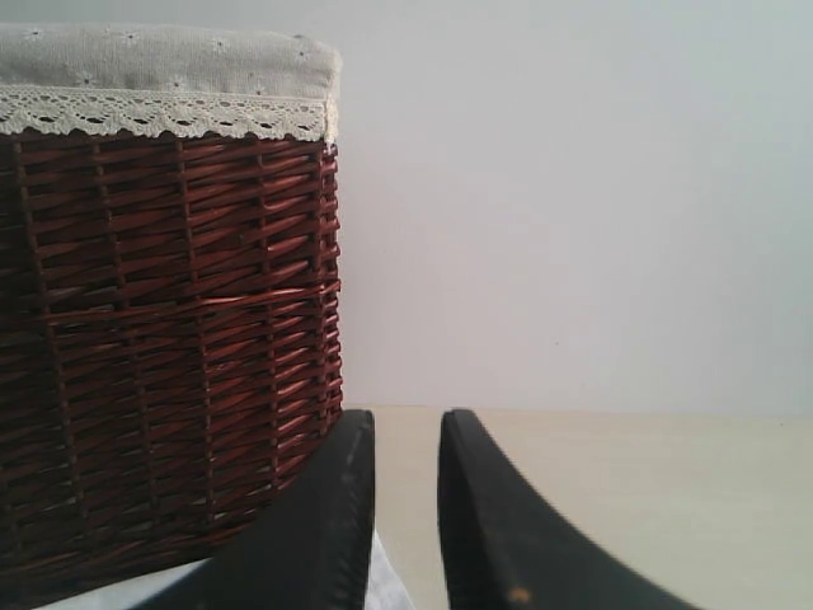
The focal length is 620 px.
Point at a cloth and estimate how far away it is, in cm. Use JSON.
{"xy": [94, 79], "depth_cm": 30.0}
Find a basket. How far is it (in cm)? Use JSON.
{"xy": [170, 380], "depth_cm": 35.3}
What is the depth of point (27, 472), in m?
0.343
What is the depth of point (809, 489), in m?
0.515
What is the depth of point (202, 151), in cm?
32.2
